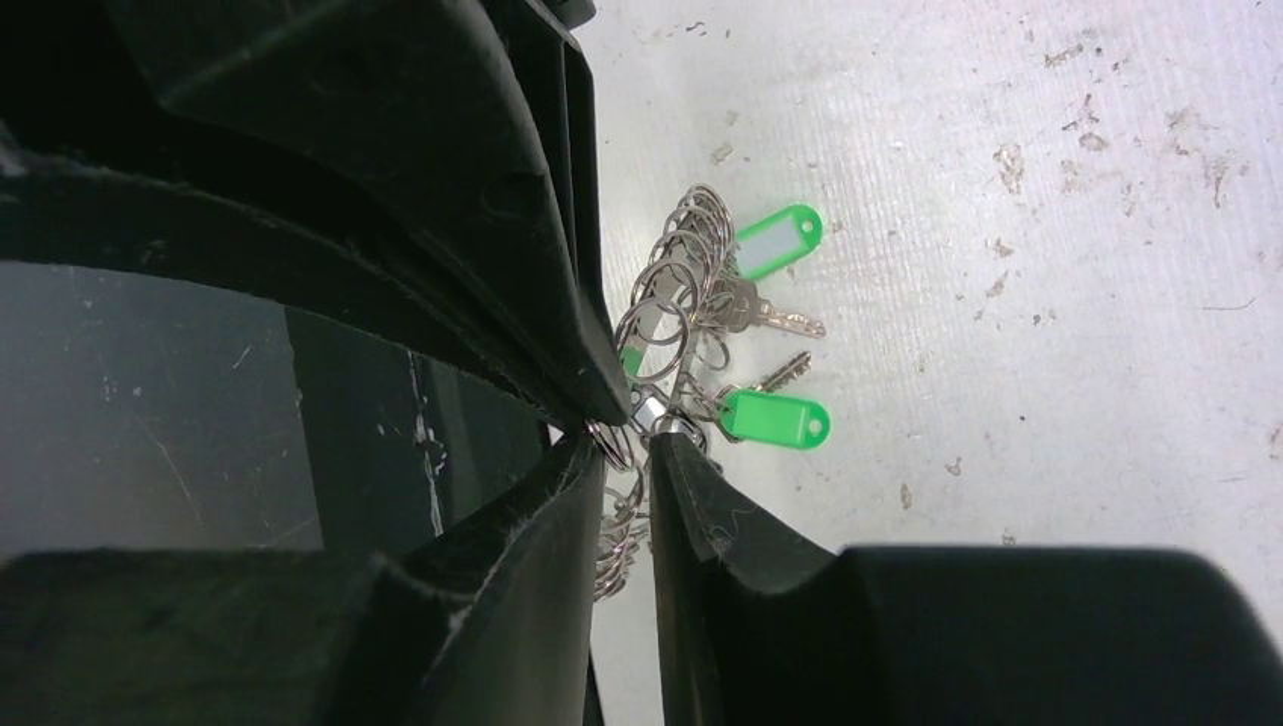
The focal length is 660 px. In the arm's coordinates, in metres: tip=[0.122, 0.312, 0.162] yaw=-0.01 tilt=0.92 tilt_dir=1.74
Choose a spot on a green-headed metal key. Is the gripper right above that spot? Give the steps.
Green-headed metal key: at (773, 419)
Spot straight below the gripper: (624, 441)
Error right in the image ≈ 0.029 m
Error up in the image ≈ -0.004 m
Image right, in the arm's axes = (cos(yaw), sin(yaw)) = (cos(-0.01), sin(-0.01)) = (1.000, -0.010)
Image up, in the arm's axes = (-sin(yaw), cos(yaw)) = (0.010, 1.000)
Move = error right * image right + error up * image up = 0.029 * (1.000, -0.010) + (-0.004) * (0.010, 1.000) = (0.029, -0.004) m
New position = tip + move = (0.122, 0.312) + (0.029, -0.004) = (0.151, 0.308) m
Length of the move = sqrt(0.029^2 + (-0.004)^2) = 0.029 m
Lined up (within 0.02 m)? 0.029 >= 0.02, so no
